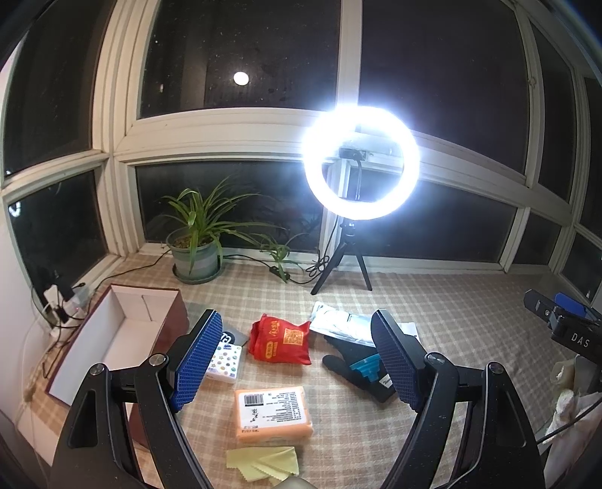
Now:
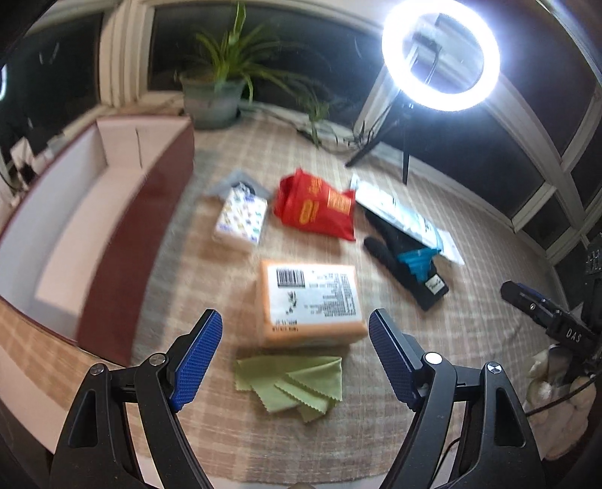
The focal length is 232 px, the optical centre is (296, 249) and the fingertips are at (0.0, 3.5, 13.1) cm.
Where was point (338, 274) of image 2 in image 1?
[288, 393]
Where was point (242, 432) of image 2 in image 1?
out of view
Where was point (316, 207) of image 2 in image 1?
[275, 346]
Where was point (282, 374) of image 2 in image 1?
[255, 458]
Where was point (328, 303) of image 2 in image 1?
[279, 413]
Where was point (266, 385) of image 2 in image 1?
[246, 465]
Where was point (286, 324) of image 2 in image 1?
[250, 428]
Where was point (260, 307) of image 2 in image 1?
[235, 418]
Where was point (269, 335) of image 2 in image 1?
[240, 435]
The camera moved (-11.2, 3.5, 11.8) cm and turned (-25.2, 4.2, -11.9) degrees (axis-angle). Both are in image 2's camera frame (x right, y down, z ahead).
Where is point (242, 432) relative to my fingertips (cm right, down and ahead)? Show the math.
Match in image 1: out of view, so can't triangulate
Depth by eye ≈ 16.2 cm
Right of the camera ≈ -5.0 cm
Down from the camera ≈ 17.2 cm
Offset = (right, down, depth) − fingertips = (-5.0, 17.2, 16.2) − (0.0, 3.5, 13.1) = (-5.0, 13.7, 3.1) cm
Would closing now pinch that exact spot? no
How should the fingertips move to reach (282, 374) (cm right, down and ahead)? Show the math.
Match in image 1: (255, 458)
Lens distortion: too large to triangulate
Depth by eye ≈ 19.9 cm
Right of the camera ≈ -1.3 cm
Down from the camera ≈ 12.0 cm
Offset = (right, down, depth) − fingertips = (-1.3, 12.0, 19.9) − (0.0, 3.5, 13.1) = (-1.3, 8.5, 6.8) cm
Would closing now pinch that exact spot? no
